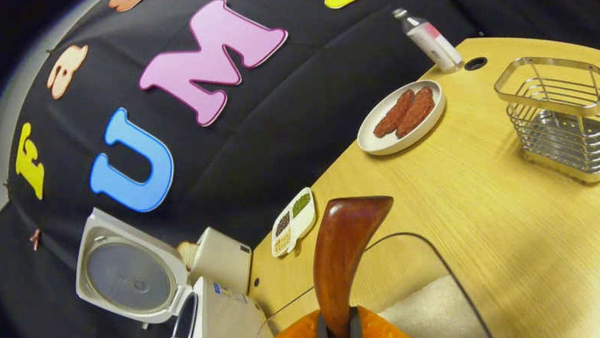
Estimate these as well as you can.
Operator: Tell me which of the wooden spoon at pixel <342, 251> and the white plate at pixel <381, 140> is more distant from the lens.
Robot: The white plate.
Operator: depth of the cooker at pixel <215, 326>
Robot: 22.7 cm.
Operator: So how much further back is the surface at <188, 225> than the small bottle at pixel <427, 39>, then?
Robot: 38.5 cm.
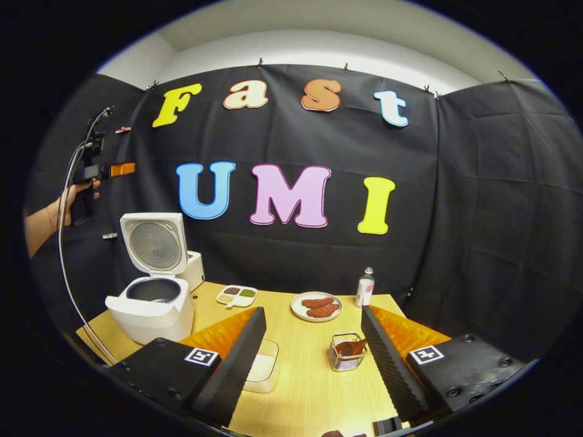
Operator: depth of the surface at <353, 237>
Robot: 87.9 cm.
